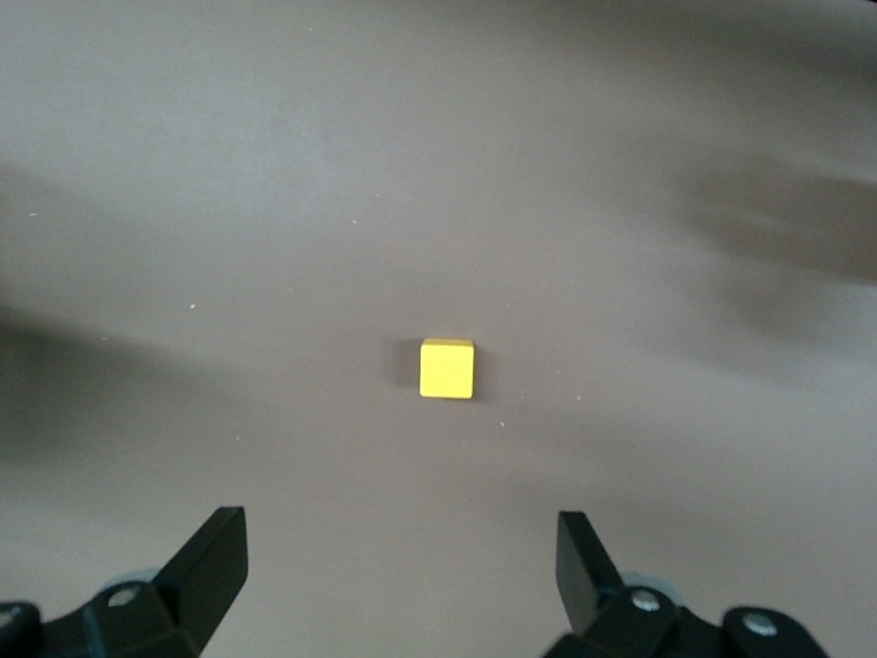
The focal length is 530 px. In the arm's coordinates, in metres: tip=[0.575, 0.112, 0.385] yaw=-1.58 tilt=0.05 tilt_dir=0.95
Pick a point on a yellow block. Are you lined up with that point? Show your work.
Yellow block: at (446, 357)
Spot straight below the gripper: (441, 361)
Error right in the picture ≈ 0.004 m
Error up in the picture ≈ 0.005 m
Picture right, in the arm's axes = (cos(yaw), sin(yaw)) = (cos(-1.58), sin(-1.58)) = (-0.009, -1.000)
Picture up, in the arm's axes = (-sin(yaw), cos(yaw)) = (1.000, -0.009)
Move = error right × picture right + error up × picture up = 0.004 × (-0.009, -1.000) + 0.005 × (1.000, -0.009) = (0.005, -0.004) m
New position = tip + move = (0.575, 0.112) + (0.005, -0.004) = (0.580, 0.108) m
Distance to move = √(0.005² + (-0.004)²) = 0.006 m
Lined up (within 0.02 m)? 0.006 < 0.02, so yes
